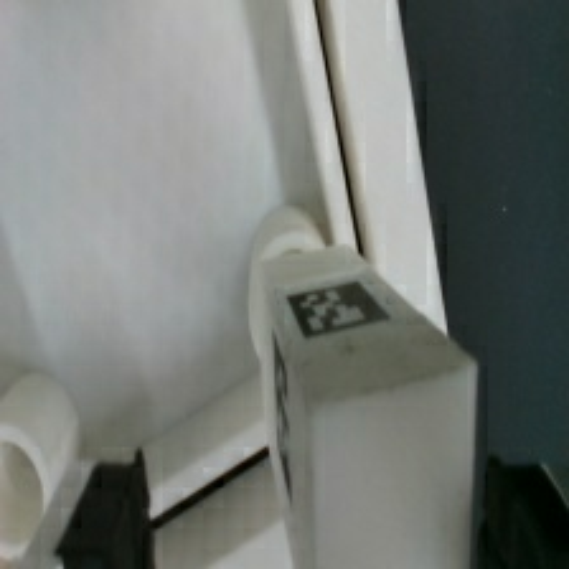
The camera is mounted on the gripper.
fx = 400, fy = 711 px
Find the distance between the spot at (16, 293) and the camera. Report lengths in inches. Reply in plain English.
Around 6.6 in.
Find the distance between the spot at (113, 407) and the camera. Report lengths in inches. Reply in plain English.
Around 7.1 in.
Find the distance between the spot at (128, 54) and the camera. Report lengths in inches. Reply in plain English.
Around 6.2 in.
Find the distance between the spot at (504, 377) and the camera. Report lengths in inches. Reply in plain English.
Around 7.6 in.
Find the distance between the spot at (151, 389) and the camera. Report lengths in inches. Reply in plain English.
Around 7.1 in.
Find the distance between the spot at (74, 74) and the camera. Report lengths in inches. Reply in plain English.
Around 6.2 in.
